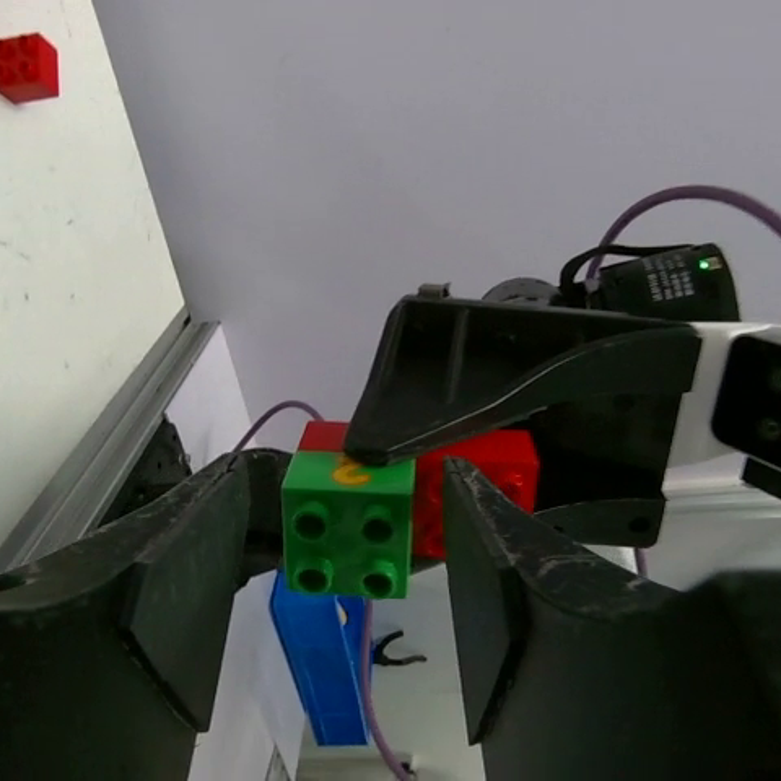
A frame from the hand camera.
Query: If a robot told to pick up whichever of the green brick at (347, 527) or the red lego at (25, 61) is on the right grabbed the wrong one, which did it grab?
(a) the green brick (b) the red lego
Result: (b) the red lego
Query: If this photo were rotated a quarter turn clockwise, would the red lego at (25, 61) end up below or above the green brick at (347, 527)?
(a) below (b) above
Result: (b) above
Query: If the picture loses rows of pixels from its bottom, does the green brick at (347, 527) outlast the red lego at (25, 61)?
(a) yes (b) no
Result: (b) no
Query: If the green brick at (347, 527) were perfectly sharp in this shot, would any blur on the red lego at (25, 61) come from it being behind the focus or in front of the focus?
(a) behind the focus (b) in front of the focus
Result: (a) behind the focus
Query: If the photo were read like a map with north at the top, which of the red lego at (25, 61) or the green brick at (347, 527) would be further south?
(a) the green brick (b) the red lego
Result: (a) the green brick
